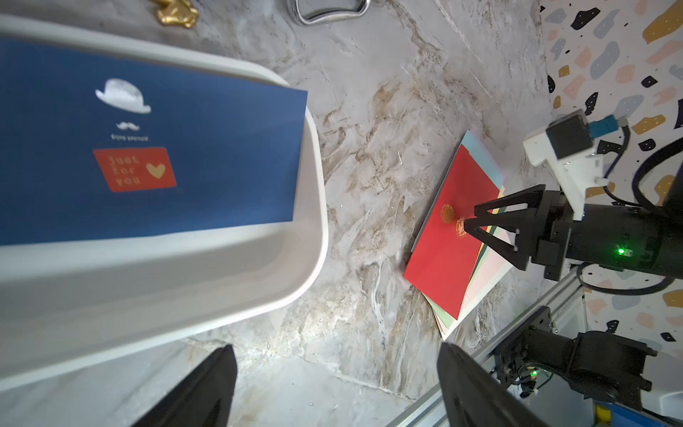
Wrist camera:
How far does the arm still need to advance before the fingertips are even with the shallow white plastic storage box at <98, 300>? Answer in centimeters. 7.2 cm
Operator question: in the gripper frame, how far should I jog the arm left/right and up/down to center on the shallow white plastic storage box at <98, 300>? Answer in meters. left 0.177 m, down 0.040 m
